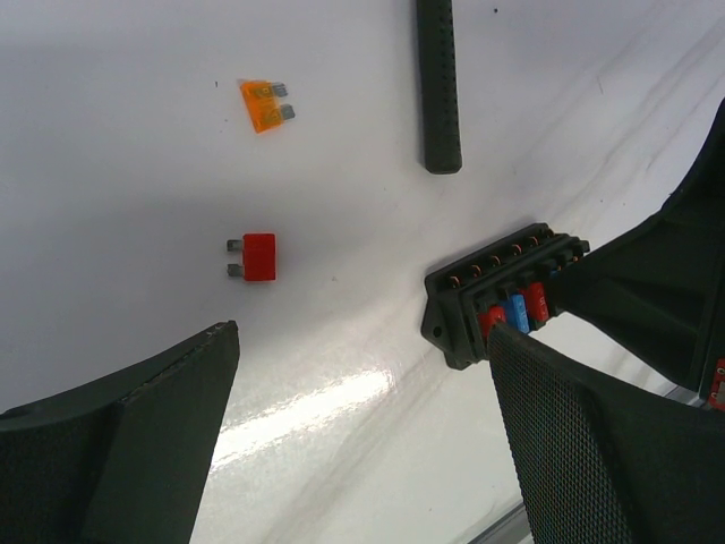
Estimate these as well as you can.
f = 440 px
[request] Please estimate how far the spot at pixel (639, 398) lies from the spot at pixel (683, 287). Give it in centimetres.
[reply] About 10.8 centimetres
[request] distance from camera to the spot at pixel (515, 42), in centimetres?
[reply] About 25.5 centimetres
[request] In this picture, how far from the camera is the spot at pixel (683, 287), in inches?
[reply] About 6.5 inches
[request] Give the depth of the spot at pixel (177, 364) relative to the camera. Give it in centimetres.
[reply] About 10.5 centimetres
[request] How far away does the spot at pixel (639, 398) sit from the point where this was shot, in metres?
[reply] About 0.083 metres
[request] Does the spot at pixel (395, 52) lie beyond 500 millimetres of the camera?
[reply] No
